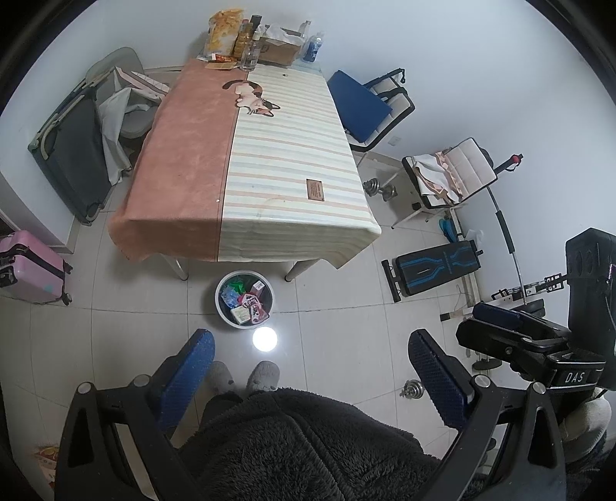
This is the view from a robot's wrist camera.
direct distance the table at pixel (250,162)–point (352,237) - 37.3cm
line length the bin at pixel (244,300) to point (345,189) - 60.3cm
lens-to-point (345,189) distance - 69.4cm
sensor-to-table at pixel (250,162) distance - 60.7cm
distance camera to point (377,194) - 182.4cm
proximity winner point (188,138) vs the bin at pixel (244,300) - point (188,138)
